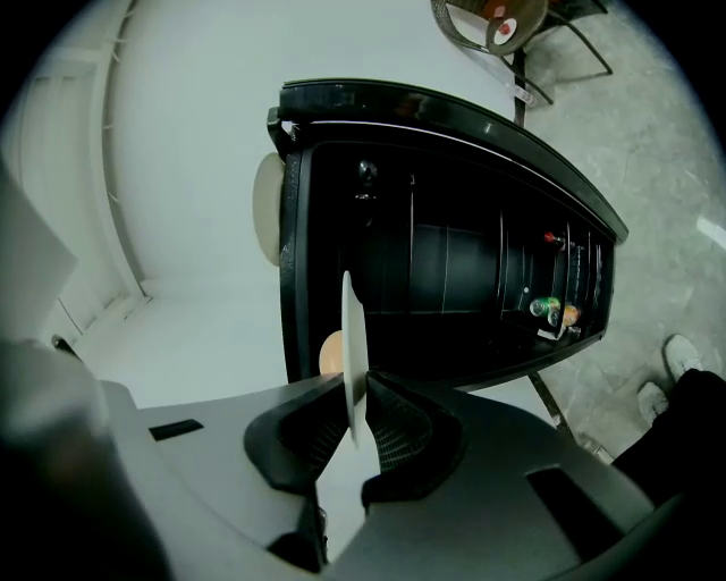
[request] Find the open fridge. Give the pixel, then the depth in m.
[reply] (454, 261), 0.507 meters
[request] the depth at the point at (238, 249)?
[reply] 0.747 meters.
